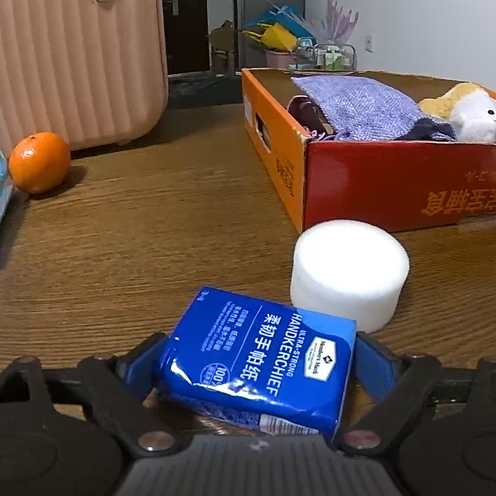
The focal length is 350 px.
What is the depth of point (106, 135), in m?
0.338
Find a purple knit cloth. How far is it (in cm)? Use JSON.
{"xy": [360, 108], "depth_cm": 21.5}
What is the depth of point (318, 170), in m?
0.191
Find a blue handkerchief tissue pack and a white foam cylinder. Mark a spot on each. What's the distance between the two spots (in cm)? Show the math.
Blue handkerchief tissue pack: pixel (263, 361), depth ≈ 12.4 cm
White foam cylinder: pixel (350, 274), depth ≈ 16.1 cm
Gap in the image plane ≈ 5.0 cm
Depth gap = 16.1 - 12.4 = 3.7 cm
Distance = sqrt(gap in the image plane^2 + depth gap^2) = sqrt(5.0^2 + 3.7^2) = 6.2 cm
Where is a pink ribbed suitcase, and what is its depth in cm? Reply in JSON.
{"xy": [41, 45], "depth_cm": 25.5}
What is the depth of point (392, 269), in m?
0.164
